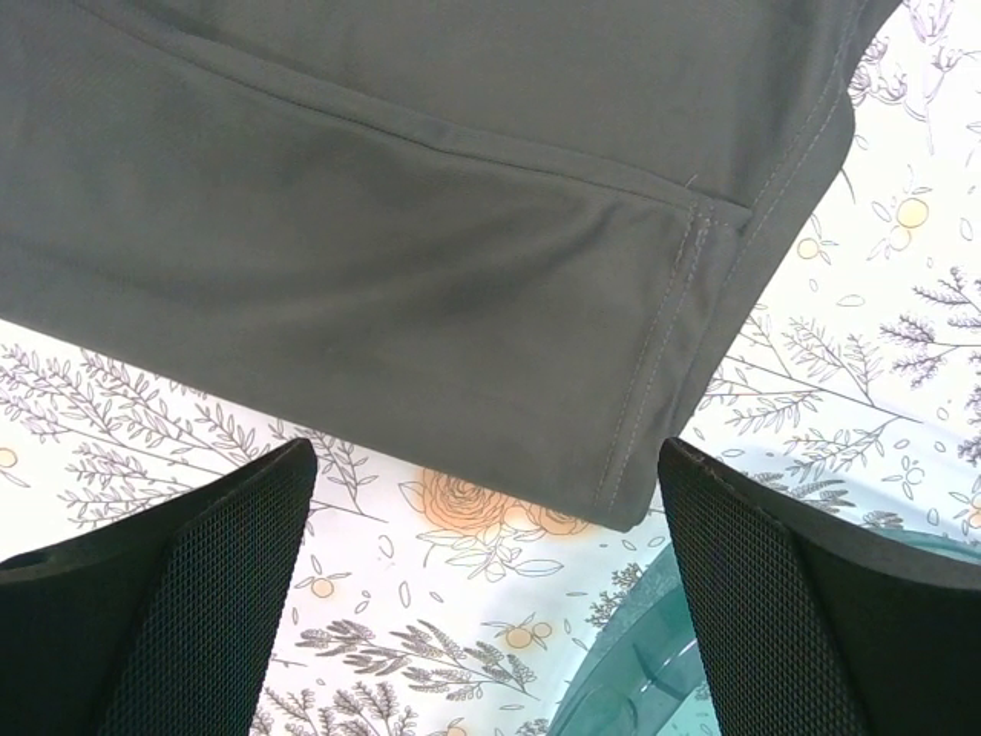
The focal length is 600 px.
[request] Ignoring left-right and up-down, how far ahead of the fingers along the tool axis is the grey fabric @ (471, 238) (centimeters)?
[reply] 9.8 centimeters
